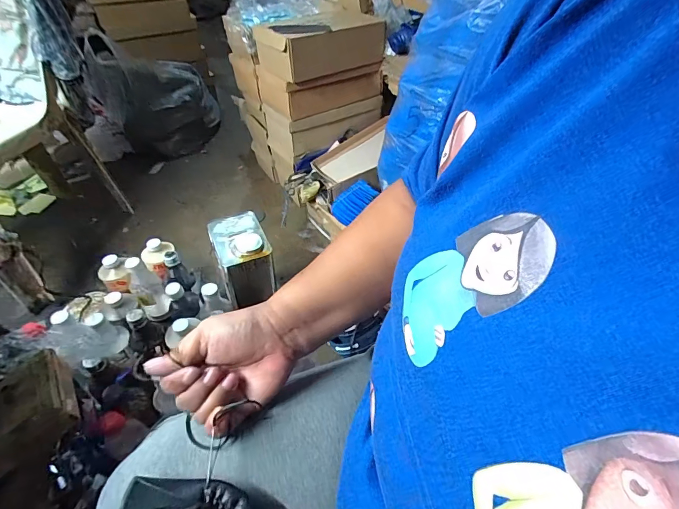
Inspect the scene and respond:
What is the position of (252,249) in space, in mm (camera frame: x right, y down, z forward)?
(-177, -11, 785)

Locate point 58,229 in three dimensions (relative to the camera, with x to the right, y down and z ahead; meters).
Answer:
(-0.815, -0.074, 1.131)

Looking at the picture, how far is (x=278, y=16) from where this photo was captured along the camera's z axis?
1.029m

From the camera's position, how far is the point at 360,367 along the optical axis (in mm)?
365

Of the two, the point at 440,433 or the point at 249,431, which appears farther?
the point at 249,431

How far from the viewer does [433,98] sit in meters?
0.706

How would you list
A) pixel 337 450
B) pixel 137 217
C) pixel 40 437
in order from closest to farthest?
pixel 337 450, pixel 40 437, pixel 137 217

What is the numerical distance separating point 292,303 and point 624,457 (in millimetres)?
255

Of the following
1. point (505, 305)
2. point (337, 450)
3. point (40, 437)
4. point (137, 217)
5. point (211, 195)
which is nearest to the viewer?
point (505, 305)

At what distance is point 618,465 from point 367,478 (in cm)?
18.2

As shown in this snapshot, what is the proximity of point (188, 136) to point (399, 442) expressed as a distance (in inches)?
59.81

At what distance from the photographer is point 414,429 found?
0.191 metres

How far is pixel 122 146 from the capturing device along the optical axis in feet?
4.597

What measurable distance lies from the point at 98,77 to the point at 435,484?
1.601 meters

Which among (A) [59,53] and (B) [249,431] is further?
(A) [59,53]

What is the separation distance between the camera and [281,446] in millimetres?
320

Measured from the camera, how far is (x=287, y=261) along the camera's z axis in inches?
42.15

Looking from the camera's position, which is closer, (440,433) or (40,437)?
(440,433)

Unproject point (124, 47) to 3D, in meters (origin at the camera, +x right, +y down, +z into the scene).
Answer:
(-0.811, -0.786, 1.452)

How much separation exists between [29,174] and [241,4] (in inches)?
36.16

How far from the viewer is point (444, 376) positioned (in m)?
0.168

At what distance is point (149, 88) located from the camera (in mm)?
1379

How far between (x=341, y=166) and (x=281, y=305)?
86.0 centimetres
